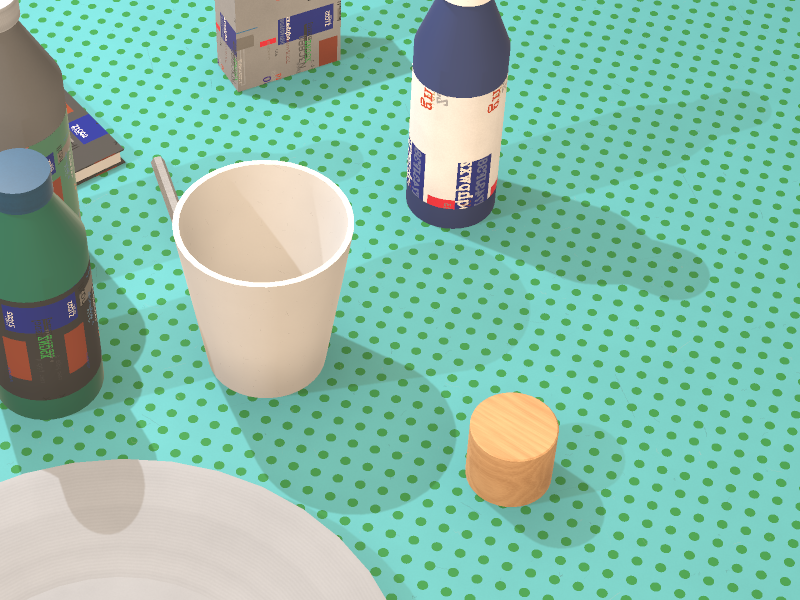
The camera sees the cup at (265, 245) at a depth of 92 centimetres.
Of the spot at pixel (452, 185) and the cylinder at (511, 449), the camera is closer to the cylinder at (511, 449).
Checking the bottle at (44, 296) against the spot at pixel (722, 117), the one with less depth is the bottle at (44, 296).
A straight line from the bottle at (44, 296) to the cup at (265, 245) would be 13 centimetres long.
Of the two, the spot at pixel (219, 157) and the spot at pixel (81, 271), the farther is the spot at pixel (219, 157).
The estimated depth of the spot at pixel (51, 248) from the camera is 82 centimetres.
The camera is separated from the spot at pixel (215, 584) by 82 centimetres.
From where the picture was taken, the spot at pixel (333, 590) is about 81 centimetres away.
